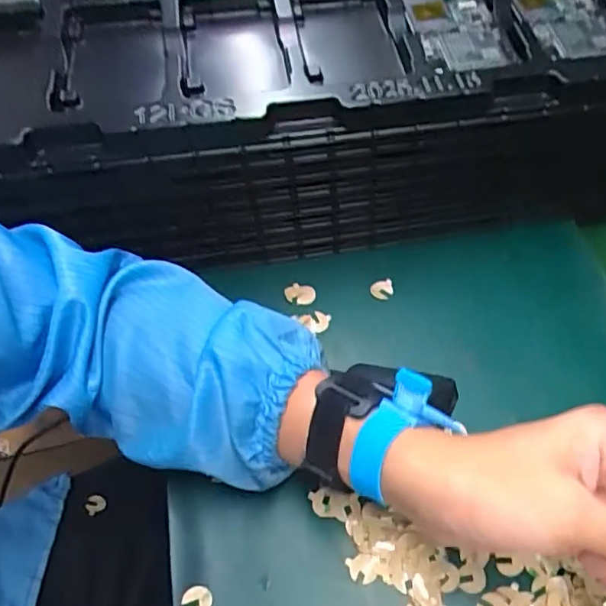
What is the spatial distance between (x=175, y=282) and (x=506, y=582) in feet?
0.929

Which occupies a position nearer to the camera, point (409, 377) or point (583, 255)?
point (409, 377)

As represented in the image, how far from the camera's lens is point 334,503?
351 millimetres

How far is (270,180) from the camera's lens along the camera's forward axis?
1.381 ft

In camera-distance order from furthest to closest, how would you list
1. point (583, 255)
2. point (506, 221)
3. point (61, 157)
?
point (506, 221), point (583, 255), point (61, 157)

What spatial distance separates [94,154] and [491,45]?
29.4 cm

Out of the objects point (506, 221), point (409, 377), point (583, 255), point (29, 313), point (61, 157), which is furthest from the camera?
point (506, 221)

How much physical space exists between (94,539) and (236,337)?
13.32 inches

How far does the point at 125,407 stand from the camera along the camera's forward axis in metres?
0.359

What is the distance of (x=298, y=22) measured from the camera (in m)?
0.491

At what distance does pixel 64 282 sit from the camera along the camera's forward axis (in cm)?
35.0

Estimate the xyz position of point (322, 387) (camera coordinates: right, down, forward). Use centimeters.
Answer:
(1.2, 4.9, 31.2)

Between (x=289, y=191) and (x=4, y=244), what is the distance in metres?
0.185

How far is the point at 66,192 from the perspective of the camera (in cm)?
40.4

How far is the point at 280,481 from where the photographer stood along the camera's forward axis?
0.352m

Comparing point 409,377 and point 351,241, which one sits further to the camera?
point 351,241

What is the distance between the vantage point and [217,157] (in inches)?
15.74

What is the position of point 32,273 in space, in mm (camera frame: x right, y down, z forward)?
(-153, -13, 350)

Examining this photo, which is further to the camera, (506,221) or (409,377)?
(506,221)

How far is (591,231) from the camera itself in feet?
1.637

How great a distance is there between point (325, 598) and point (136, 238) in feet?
0.937

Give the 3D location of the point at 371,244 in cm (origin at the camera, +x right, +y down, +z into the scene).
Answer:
(6.1, -4.6, 48.7)

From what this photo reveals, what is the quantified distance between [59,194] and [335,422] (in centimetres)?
24.3
